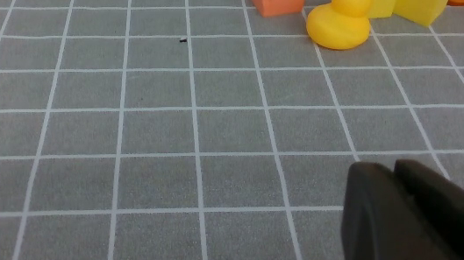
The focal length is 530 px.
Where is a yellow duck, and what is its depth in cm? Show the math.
Location: (338, 24)
Edges: (331, 3), (365, 40)
Span in pixels = √((365 − 331)² + (40 − 3)²) = 50 px
Real span ≈ 3.8 cm
Distance = focal length × real span ÷ span in pixels = 530 × 3.8 ÷ 50 = 40.3 cm
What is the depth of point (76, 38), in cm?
42.4
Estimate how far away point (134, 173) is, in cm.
32.5
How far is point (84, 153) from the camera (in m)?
0.34
